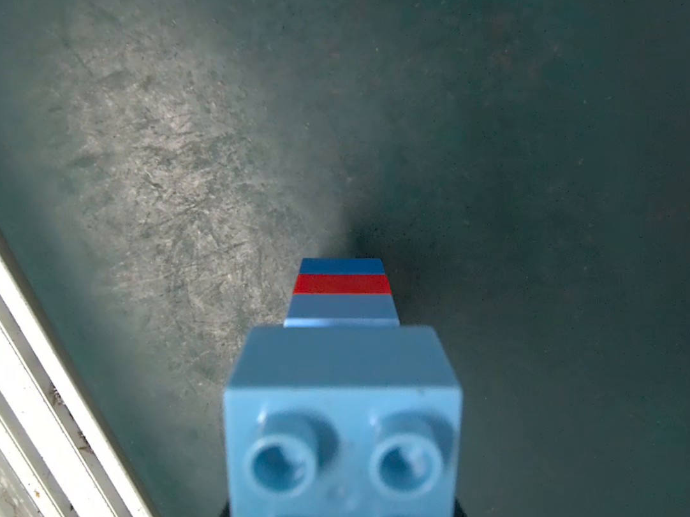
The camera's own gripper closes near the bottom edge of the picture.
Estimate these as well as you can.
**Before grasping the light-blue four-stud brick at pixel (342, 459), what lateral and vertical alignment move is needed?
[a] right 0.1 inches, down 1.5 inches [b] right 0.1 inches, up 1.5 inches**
b

